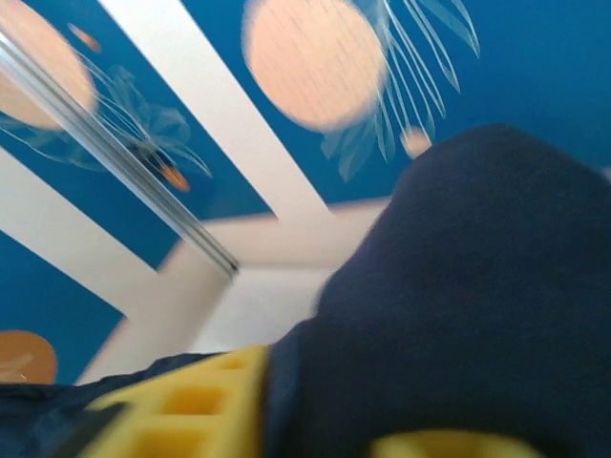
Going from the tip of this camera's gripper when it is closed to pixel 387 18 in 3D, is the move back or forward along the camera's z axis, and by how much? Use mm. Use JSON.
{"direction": "forward", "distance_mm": 263}

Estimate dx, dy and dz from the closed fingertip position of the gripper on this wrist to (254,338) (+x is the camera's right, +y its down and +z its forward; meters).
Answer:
(-0.094, 0.171, 0.609)

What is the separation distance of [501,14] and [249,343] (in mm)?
613

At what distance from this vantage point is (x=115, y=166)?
752 millimetres

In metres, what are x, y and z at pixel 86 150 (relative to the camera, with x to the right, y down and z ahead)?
(-0.425, -0.154, 0.727)

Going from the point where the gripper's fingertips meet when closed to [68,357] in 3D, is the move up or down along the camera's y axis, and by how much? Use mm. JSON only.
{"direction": "down", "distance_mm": 202}

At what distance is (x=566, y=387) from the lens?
6.2cm

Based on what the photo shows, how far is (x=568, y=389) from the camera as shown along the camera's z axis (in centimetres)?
6.1

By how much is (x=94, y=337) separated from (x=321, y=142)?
573mm

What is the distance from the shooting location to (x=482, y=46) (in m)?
0.340

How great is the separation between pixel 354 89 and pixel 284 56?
0.299ft

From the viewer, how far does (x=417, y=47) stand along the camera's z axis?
0.365 metres

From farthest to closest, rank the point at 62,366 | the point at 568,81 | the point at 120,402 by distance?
the point at 62,366
the point at 568,81
the point at 120,402

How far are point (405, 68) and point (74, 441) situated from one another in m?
0.410

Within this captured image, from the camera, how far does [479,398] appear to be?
2.51 inches

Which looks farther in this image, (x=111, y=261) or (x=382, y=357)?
(x=111, y=261)

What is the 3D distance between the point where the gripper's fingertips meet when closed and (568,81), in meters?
0.374

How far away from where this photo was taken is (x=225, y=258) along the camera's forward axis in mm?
931

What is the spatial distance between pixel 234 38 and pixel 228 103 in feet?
0.338

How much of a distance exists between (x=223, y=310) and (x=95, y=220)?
1.038 feet

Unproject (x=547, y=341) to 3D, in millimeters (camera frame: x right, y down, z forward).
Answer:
(43, 20, 66)

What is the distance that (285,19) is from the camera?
0.400 metres

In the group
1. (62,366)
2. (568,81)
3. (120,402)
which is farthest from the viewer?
(62,366)

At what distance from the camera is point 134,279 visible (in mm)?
783

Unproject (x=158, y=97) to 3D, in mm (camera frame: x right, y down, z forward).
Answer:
(-230, -207, 588)

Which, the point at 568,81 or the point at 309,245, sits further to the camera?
the point at 309,245
